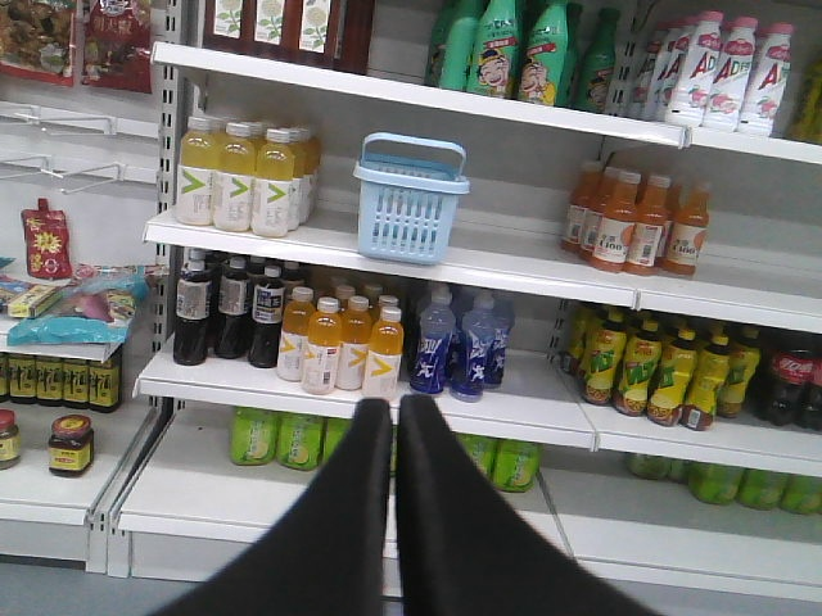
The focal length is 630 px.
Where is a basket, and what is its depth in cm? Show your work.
Pixel: (409, 198)
Opposite edges: (360, 192), (457, 206)
Span in pixels = sqrt((457 - 360)**2 + (206 - 192)**2) = 98 px
True span ~ 16.5 cm
Depth = focal length * true span / span in pixels = 630 * 16.5 / 98 = 106.1 cm
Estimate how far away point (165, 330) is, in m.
1.487
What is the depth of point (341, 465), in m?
0.090
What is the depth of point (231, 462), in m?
1.386
